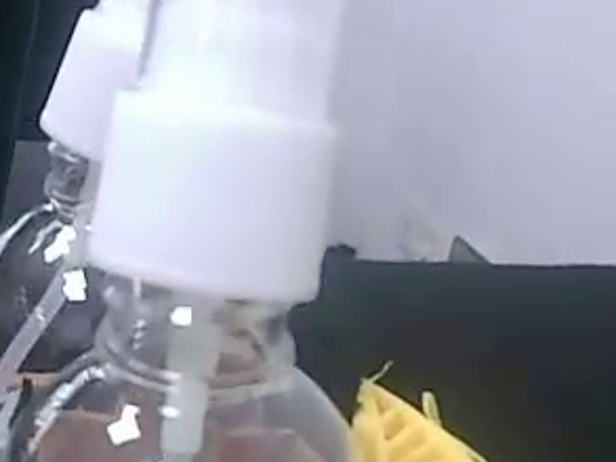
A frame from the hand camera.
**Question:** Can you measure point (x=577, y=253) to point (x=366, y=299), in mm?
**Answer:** 845 mm

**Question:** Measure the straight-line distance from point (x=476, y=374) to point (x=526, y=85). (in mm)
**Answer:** 1001 mm

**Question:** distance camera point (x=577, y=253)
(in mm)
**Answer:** 1186 mm

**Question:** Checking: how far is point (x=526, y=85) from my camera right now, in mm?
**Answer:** 1299 mm

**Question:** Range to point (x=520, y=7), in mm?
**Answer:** 1315 mm

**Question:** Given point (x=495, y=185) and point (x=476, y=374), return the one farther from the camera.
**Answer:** Point (x=495, y=185)

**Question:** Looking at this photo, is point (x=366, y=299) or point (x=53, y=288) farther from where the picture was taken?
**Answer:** Point (x=366, y=299)

